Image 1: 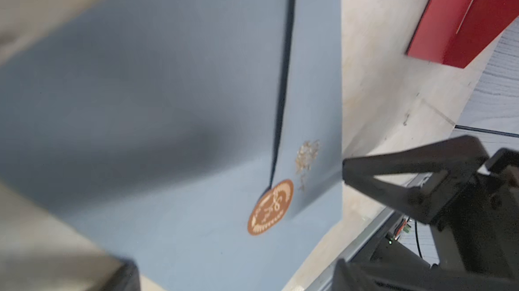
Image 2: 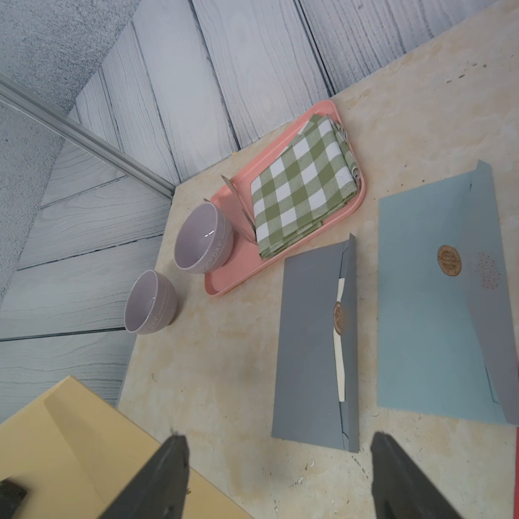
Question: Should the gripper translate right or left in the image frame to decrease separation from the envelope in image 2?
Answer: Right.

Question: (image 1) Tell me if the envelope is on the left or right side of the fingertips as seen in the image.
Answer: Left.

